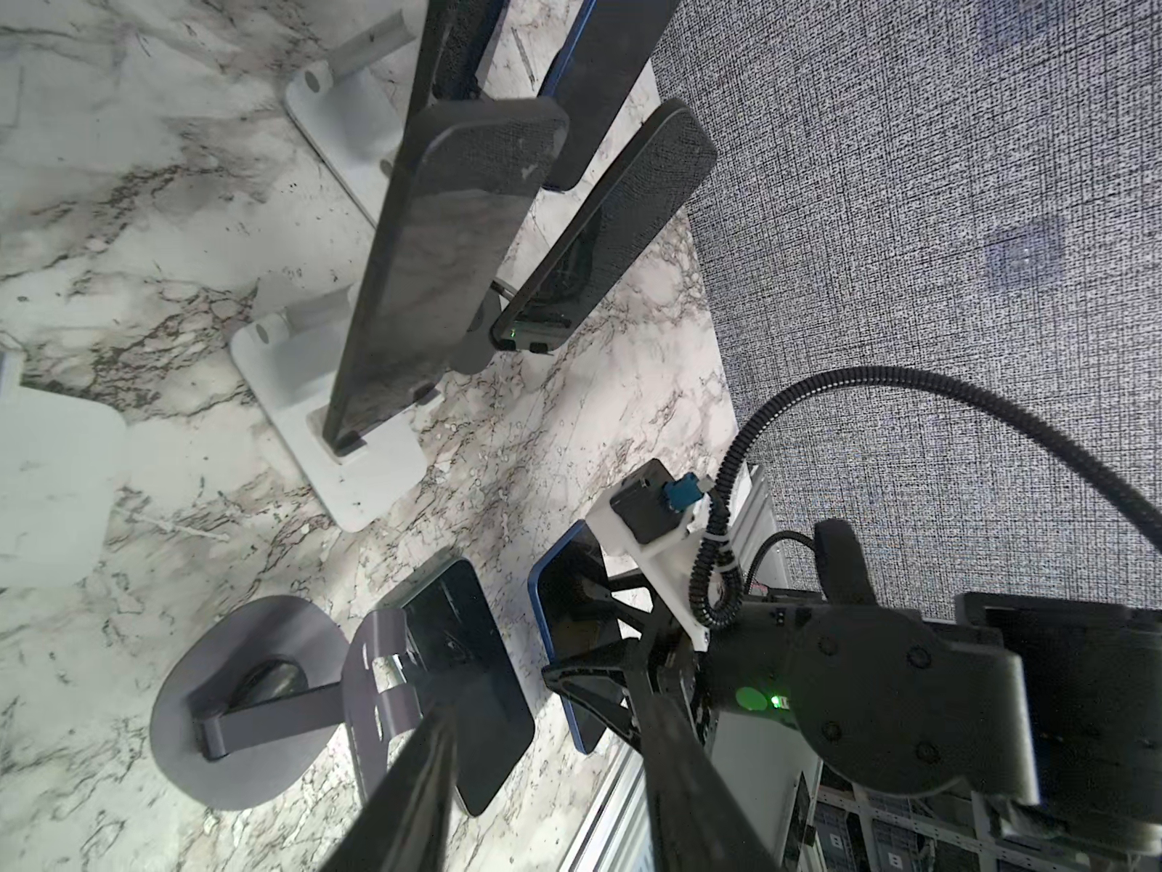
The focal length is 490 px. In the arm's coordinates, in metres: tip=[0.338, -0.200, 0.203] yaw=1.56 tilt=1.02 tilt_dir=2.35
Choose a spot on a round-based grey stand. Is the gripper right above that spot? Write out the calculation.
Round-based grey stand: pixel (277, 643)
Going straight down, the gripper lands at: (214, 625)
Offset right in the image ≈ 0.028 m
Offset up in the image ≈ -0.012 m
Image right, in the arm's axes = (cos(yaw), sin(yaw)) = (cos(1.56), sin(1.56)) = (0.011, 1.000)
Image up, in the arm's axes = (-sin(yaw), cos(yaw)) = (-1.000, 0.011)
Move = offset right · image right + offset up · image up = 0.028 · (0.011, 1.000) + (-0.012) · (-1.000, 0.011) = (0.012, 0.028) m
Target = tip + move = (0.338, -0.200) + (0.012, 0.028) = (0.350, -0.172) m
Distance to move = √(0.012² + 0.028²) = 0.030 m
Lined up (within 0.02 m)? 0.030 ≥ 0.02, so no
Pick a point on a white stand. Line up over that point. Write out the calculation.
White stand: pixel (346, 116)
Going straight down, the gripper lands at: (214, 625)
Offset right in the image ≈ 0.033 m
Offset up in the image ≈ 0.259 m
Image right, in the arm's axes = (cos(yaw), sin(yaw)) = (cos(1.56), sin(1.56)) = (0.011, 1.000)
Image up, in the arm's axes = (-sin(yaw), cos(yaw)) = (-1.000, 0.011)
Move = offset right · image right + offset up · image up = 0.033 · (0.011, 1.000) + 0.259 · (-1.000, 0.011) = (-0.259, 0.036) m
Target = tip + move = (0.338, -0.200) + (-0.259, 0.036) = (0.079, -0.164) m
Distance to move = √((-0.259)² + 0.036²) = 0.261 m
Lined up already (within 0.02 m)? 0.261 ≥ 0.02, so no
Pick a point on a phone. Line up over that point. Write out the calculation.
Phone: pixel (665, 161)
Going straight down, the gripper lands at: (214, 625)
Offset right in the image ≈ 0.127 m
Offset up in the image ≈ 0.209 m
Image right, in the arm's axes = (cos(yaw), sin(yaw)) = (cos(1.56), sin(1.56)) = (0.011, 1.000)
Image up, in the arm's axes = (-sin(yaw), cos(yaw)) = (-1.000, 0.011)
Move = offset right · image right + offset up · image up = 0.127 · (0.011, 1.000) + 0.209 · (-1.000, 0.011) = (-0.208, 0.129) m
Target = tip + move = (0.338, -0.200) + (-0.208, 0.129) = (0.130, -0.071) m
Distance to move = √((-0.208)² + 0.129²) = 0.245 m
Lined up already (within 0.02 m)? 0.245 ≥ 0.02, so no
